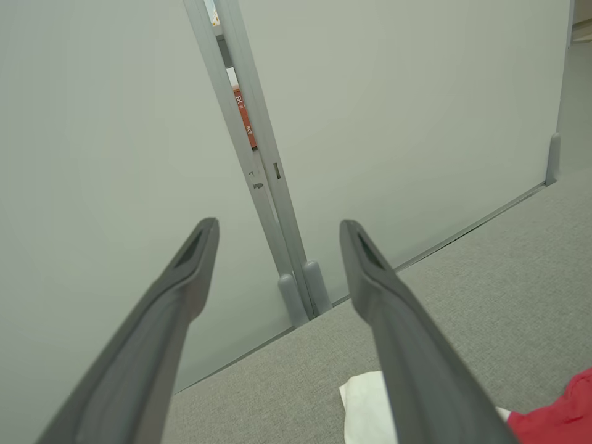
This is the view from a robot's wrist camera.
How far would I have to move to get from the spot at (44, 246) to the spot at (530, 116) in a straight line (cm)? Straight line: 120.1 centimeters.
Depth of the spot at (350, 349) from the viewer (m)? Depth: 0.368 meters.
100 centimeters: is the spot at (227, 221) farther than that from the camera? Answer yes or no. No
